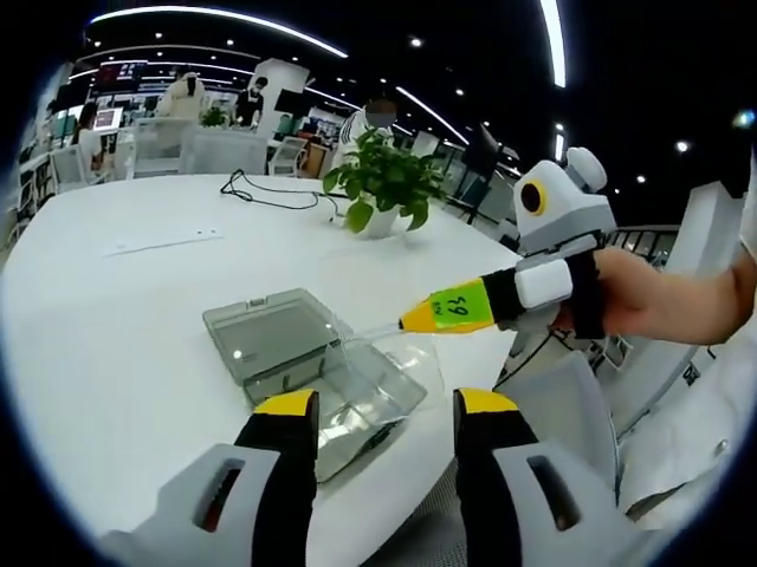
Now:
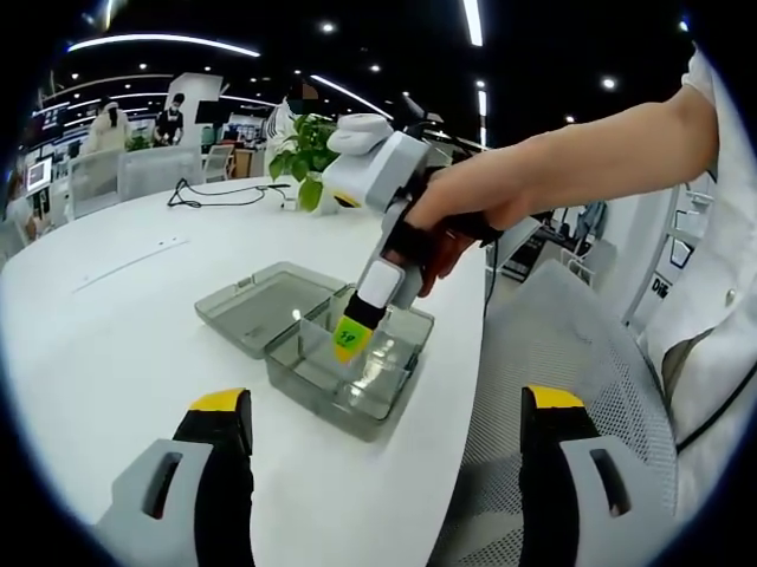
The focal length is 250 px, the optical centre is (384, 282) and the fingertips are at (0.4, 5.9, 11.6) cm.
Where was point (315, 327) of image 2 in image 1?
[306, 369]
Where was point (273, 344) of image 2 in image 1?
[261, 375]
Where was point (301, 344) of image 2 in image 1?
[286, 382]
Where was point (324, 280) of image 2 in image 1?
[333, 320]
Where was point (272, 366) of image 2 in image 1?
[247, 398]
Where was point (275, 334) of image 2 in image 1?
[268, 366]
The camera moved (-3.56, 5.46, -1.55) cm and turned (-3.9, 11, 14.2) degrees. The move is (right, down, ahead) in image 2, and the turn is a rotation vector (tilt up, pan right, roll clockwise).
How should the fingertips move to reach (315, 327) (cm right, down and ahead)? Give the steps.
Same point in image 1: (306, 369)
Lens distortion: too large to triangulate
Estimated depth: about 22.0 cm
Right of the camera: about -6.3 cm
Down from the camera: about 4.2 cm
From the fingertips = (right, down, depth) - fingertips = (-6.3, 4.2, 22.0) - (0.4, 5.9, 11.6) = (-6.7, -1.7, 10.4) cm
Between the fingers? no
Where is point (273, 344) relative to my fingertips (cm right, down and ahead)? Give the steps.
Same point in image 1: (261, 375)
Lens distortion: too large to triangulate
Estimated depth: about 19.9 cm
Right of the camera: about -9.7 cm
Down from the camera: about 5.5 cm
From the fingertips = (right, down, depth) - fingertips = (-9.7, 5.5, 19.9) - (0.4, 5.9, 11.6) = (-10.1, -0.4, 8.3) cm
Between the fingers? no
